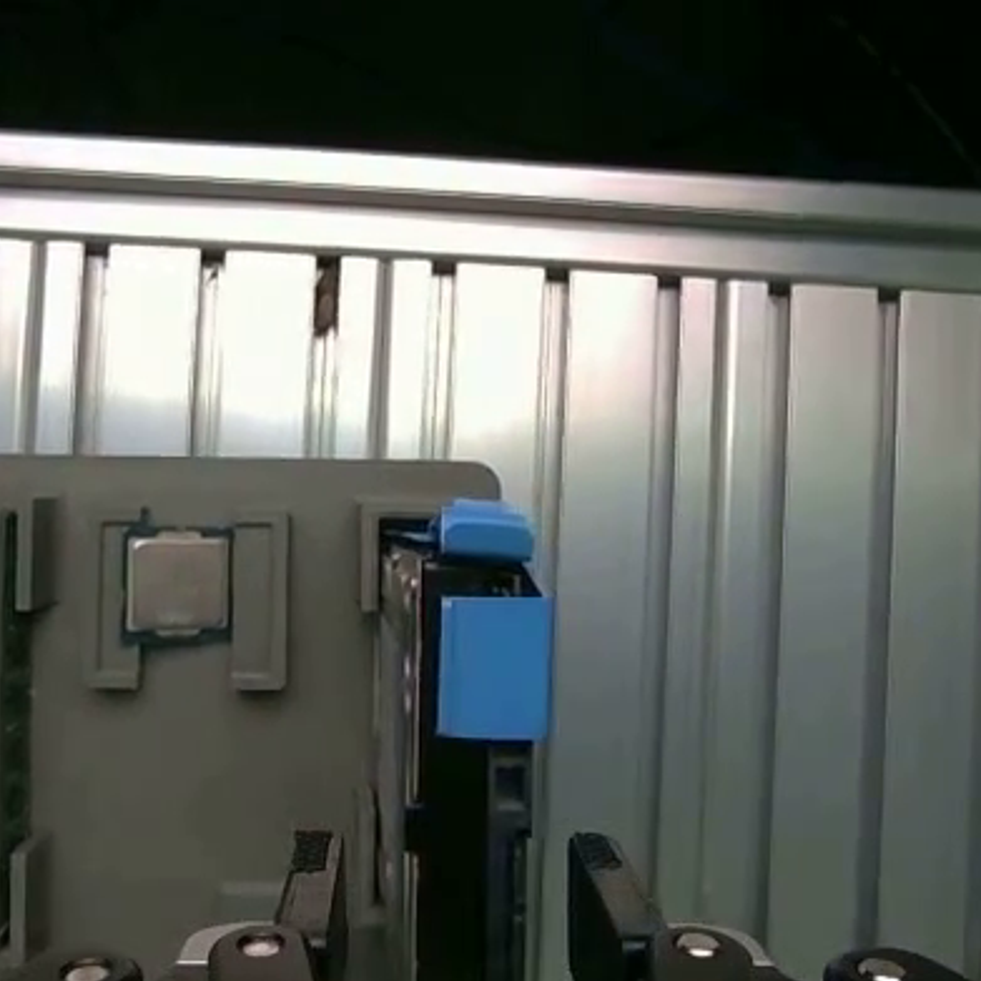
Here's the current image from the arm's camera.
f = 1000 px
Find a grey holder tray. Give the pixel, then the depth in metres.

(174, 801), 0.33 m

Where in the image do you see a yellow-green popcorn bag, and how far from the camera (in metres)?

Not in the image.

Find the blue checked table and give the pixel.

Not in frame.

